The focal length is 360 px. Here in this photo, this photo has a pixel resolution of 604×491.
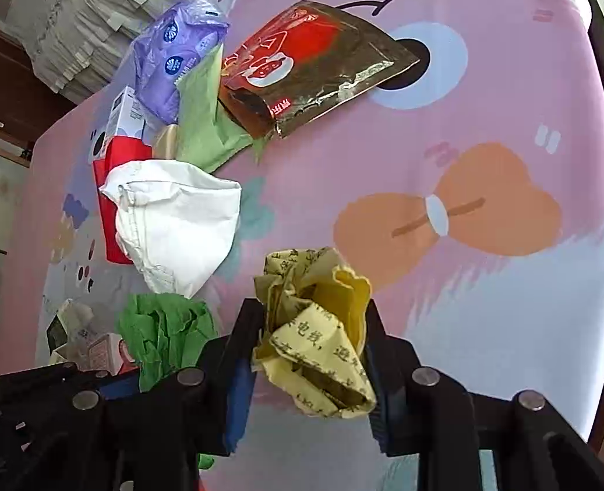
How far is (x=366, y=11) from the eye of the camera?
229 mm

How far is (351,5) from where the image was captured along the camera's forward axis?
0.786ft

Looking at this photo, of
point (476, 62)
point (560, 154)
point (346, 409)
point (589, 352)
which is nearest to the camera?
point (346, 409)

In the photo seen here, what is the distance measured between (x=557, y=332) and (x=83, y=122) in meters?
1.414

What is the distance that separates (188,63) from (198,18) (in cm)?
6.0

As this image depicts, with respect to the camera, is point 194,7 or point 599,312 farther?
point 194,7

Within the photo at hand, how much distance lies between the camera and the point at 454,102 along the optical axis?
174mm

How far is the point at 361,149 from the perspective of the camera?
0.663ft

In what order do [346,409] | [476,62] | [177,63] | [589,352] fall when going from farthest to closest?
1. [177,63]
2. [476,62]
3. [589,352]
4. [346,409]

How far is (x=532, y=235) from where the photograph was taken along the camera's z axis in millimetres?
138

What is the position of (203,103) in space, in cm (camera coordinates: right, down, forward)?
(-8.1, -11.3, 26.5)

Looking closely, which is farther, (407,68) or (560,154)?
(407,68)

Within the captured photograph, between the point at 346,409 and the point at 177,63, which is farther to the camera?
the point at 177,63

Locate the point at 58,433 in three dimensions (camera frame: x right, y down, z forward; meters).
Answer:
(-0.053, 0.042, 0.056)

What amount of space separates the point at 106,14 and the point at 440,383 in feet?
6.270

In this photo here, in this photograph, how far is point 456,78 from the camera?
17.5cm

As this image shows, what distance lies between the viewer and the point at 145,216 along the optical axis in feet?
0.633

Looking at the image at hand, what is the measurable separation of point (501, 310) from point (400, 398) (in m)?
0.091

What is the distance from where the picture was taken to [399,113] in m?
0.192

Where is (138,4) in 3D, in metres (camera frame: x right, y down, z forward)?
(-0.740, -1.048, 1.197)

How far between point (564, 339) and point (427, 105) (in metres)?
0.144

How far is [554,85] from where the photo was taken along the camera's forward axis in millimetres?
140

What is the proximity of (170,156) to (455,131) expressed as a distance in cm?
22.4
